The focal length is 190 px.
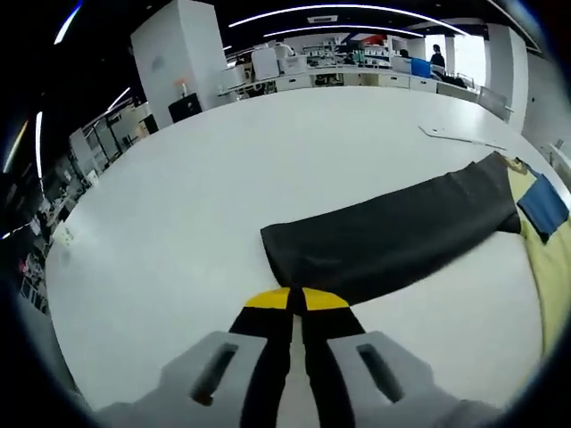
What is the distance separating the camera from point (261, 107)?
0.585m

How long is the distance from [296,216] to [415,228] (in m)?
0.116

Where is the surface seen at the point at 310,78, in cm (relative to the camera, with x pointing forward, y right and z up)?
(171.4, 17.6, 144.9)

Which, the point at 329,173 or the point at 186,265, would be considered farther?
the point at 329,173

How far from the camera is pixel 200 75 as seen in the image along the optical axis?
170.9 centimetres

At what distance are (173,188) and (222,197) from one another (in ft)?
0.444

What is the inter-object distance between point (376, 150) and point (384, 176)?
7.1 centimetres

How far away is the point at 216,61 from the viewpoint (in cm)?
194.2

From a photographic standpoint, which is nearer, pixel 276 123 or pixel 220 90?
pixel 276 123

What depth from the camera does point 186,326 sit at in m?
0.118

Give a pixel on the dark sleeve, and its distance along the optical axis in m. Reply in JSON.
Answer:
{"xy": [384, 236], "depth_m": 0.143}

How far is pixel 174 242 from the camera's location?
0.192 m

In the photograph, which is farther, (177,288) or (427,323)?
(177,288)

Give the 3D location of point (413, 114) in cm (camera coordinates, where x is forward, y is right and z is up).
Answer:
(37.4, 31.2, 24.7)

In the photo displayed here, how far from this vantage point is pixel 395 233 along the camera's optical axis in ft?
0.470

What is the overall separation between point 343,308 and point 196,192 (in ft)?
0.855

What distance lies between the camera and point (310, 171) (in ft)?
0.796

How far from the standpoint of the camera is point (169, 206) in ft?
0.823
